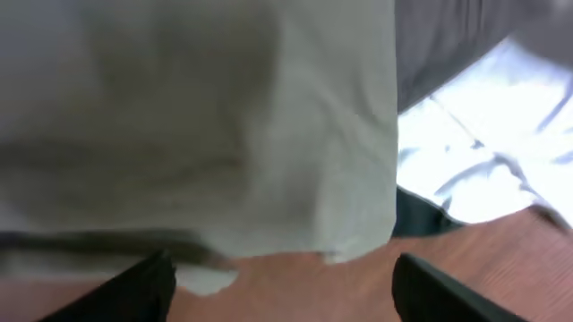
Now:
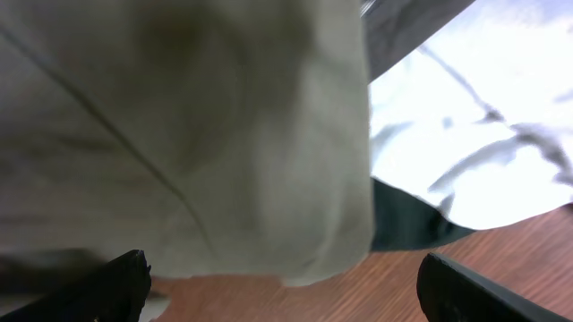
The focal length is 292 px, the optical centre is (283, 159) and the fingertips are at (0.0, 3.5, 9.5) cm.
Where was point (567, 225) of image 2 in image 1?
[530, 221]
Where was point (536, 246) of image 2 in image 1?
[511, 235]
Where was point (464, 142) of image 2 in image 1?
[459, 161]
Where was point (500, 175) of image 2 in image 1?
[483, 185]
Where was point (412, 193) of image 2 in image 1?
[423, 196]
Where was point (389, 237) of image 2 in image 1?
[404, 228]
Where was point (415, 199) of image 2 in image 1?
[425, 201]
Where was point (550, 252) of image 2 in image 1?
[520, 240]
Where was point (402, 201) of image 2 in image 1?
[415, 202]
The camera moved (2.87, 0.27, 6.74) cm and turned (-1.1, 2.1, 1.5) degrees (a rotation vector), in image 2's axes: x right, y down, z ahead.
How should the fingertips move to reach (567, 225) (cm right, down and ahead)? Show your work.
Same point in image 1: (530, 221)
Lens distortion: small
With the camera's turn undone = (530, 221) rotated by (1.1, -2.1, -1.5) degrees = (513, 207)
Shift in x = 513 - 567 = -54 px
Pixels from centre = 513 - 283 = 230 px
Depth = (focal length · move right - pixels from centre · move ahead) / shift = (292 · 2.87 - 230 · 6.74) / (-54) = (838.04 - 1550.2) / (-54) = -712.16 / (-54) = 13.2 cm
Right of the camera ≈ 13.0 cm
Down from the camera ≈ 3.0 cm
Offset = (right, down, depth) - fingertips = (13.0, 3.0, 13.2) - (0.0, 3.5, 9.5) = (13.0, -0.5, 3.7) cm
Would closing now pinch that exact spot? no
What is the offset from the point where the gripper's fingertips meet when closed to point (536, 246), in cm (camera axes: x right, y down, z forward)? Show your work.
Same point in image 1: (511, 235)
Lens distortion: small
With the camera's turn undone = (511, 235) rotated by (1.1, -2.1, -1.5) degrees = (495, 221)
Shift in x = 495 - 536 = -41 px
Pixels from centre = 495 - 283 = 212 px
Depth = (focal length · move right - pixels from centre · move ahead) / shift = (292 · 2.87 - 212 · 6.74) / (-41) = (838.04 - 1428.88) / (-41) = -590.84 / (-41) = 14.4 cm
Right of the camera ≈ 12.7 cm
Down from the camera ≈ 4.3 cm
Offset = (right, down, depth) - fingertips = (12.7, 4.3, 14.4) - (0.0, 3.5, 9.5) = (12.7, 0.8, 4.9) cm
Would closing now pinch that exact spot? no
